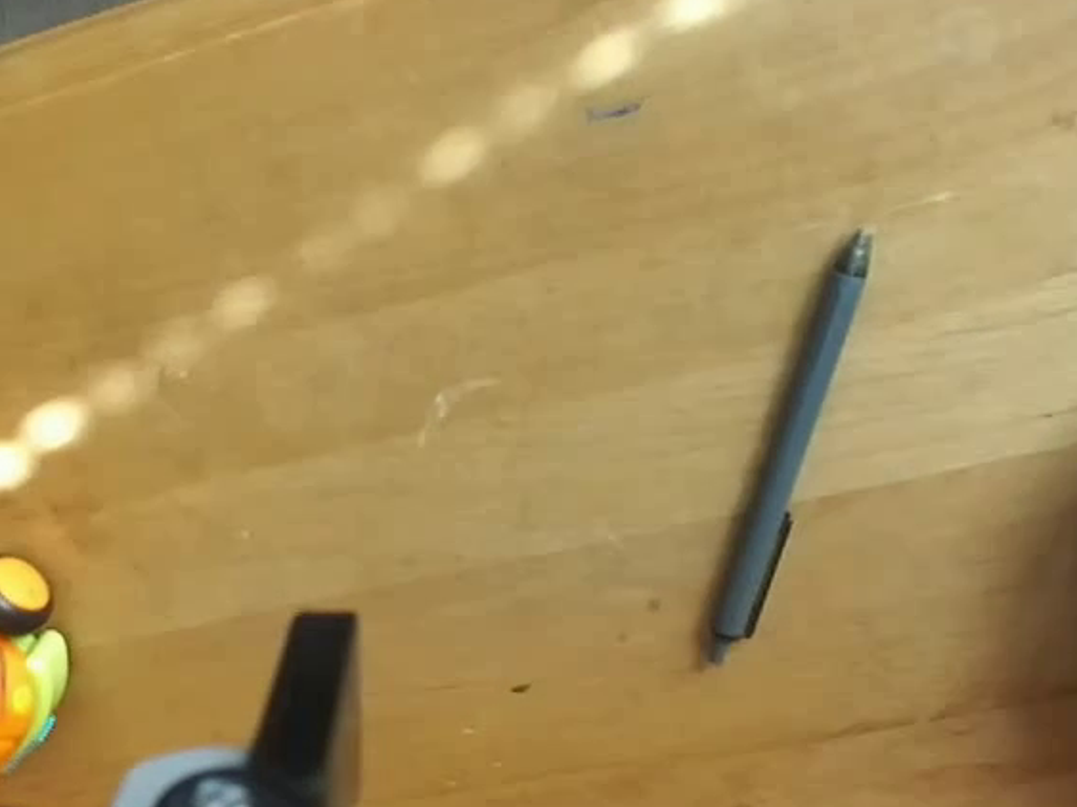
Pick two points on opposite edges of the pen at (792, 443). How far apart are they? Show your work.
Physical size ≈ 14.2 cm
Edge pixels: (720, 661), (863, 231)
Size in pixels = √((863 - 720)² + (661 - 231)²) = 453 px
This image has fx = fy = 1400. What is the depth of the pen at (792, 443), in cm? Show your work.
Depth = focal length × physical size / size in pixels = 1400 × 14.2 / 453 = 43.9 cm
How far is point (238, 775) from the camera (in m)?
0.119
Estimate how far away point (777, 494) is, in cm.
42.3
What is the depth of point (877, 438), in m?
0.418
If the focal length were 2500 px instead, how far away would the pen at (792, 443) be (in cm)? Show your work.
Depth = focal length × physical size / size in pixels = 2500 × 14.2 / 453 = 78.4 cm
